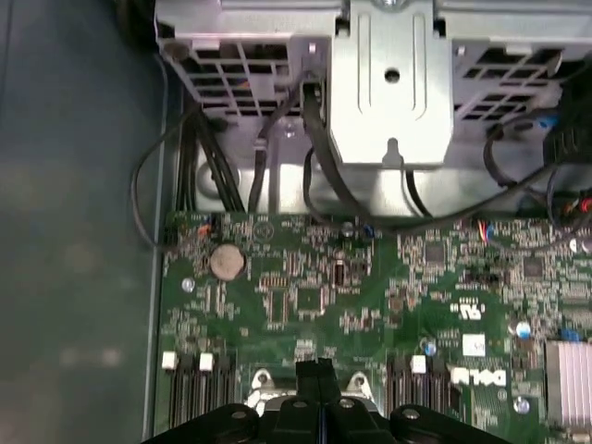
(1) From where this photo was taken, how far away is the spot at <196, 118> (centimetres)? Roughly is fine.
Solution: 23 cm.
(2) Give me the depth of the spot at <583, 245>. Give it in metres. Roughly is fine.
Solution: 0.22 m.
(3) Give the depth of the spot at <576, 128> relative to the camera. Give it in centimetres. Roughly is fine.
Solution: 16 cm.
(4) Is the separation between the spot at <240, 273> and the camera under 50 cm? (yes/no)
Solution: Yes.
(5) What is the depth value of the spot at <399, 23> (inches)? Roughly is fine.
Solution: 6 in.
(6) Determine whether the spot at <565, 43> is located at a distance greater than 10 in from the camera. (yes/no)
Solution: No.
